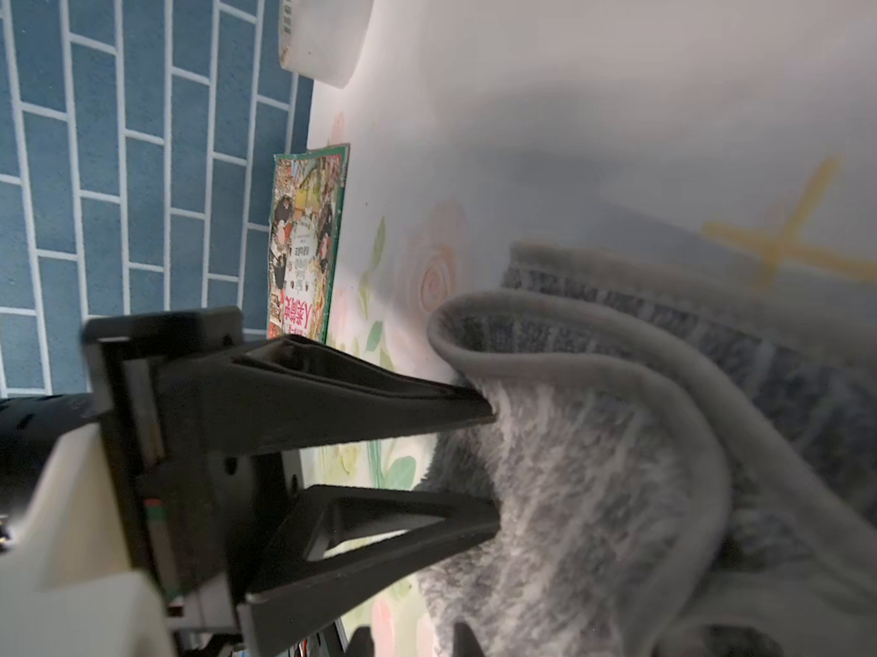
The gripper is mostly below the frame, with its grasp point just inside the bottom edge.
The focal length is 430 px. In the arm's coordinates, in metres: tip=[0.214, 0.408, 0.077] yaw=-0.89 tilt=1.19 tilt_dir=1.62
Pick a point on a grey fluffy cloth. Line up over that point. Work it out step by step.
Grey fluffy cloth: at (725, 460)
Where the gripper would land: (553, 609)
Offset right in the picture: about 0.043 m
Offset up in the picture: about 0.037 m
Picture right, in the arm's axes = (cos(yaw), sin(yaw)) = (cos(-0.89), sin(-0.89)) = (0.629, -0.777)
Picture up, in the arm's axes = (-sin(yaw), cos(yaw)) = (0.777, 0.629)
Move = offset right * picture right + offset up * picture up = 0.043 * (0.629, -0.777) + 0.037 * (0.777, 0.629) = (0.056, -0.010) m
Target = tip + move = (0.214, 0.408) + (0.056, -0.010) = (0.270, 0.398) m
Length of the move = sqrt(0.056^2 + (-0.010)^2) = 0.057 m
Lined up already (within 0.02 m)? 0.057 >= 0.02, so no
